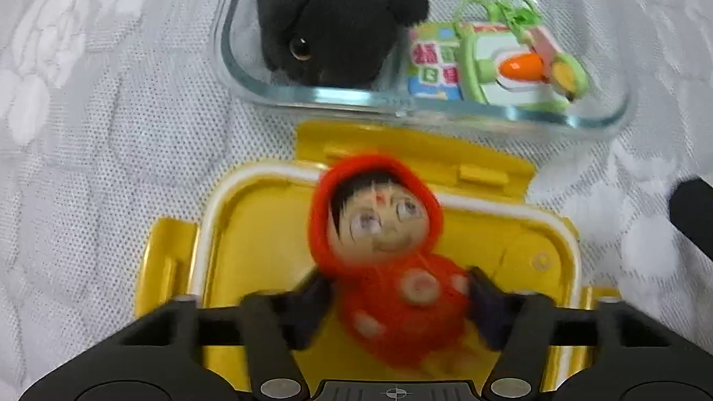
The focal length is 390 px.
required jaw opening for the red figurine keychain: 3.8 centimetres
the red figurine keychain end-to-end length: 7.1 centimetres
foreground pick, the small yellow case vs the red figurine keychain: the red figurine keychain
